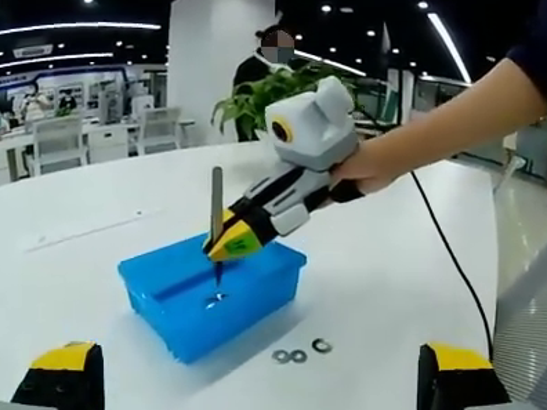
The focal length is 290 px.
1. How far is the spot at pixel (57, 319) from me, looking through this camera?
Along the camera's viewing axis, the spot at pixel (57, 319) is 22.8cm out.
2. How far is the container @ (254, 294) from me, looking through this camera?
Along the camera's viewing axis, the container @ (254, 294) is 25.6cm out.
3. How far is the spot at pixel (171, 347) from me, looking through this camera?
Along the camera's viewing axis, the spot at pixel (171, 347) is 20.9cm out.
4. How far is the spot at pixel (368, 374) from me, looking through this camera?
Along the camera's viewing axis, the spot at pixel (368, 374) is 21.3cm out.
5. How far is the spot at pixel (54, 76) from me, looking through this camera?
Along the camera's viewing axis, the spot at pixel (54, 76) is 406.1cm out.
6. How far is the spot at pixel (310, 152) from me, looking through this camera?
Along the camera's viewing axis, the spot at pixel (310, 152) is 25.4cm out.
